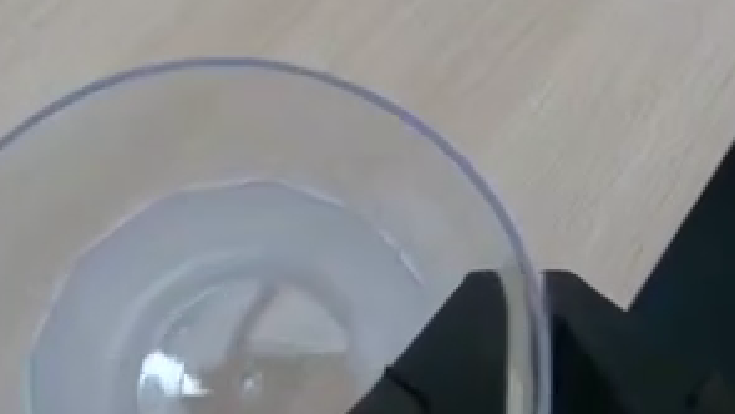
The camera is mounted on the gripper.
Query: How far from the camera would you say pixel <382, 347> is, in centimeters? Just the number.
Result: 16.5
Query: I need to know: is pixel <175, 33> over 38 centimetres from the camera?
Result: No.
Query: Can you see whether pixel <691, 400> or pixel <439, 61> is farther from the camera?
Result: pixel <439, 61>
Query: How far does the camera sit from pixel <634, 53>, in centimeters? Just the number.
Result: 20.7
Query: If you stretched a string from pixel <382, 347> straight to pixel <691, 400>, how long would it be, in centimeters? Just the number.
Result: 10.1
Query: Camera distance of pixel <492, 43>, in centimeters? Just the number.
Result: 20.5
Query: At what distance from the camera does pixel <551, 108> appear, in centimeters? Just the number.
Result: 20.1
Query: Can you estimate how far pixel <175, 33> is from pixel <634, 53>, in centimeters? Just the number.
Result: 11.7
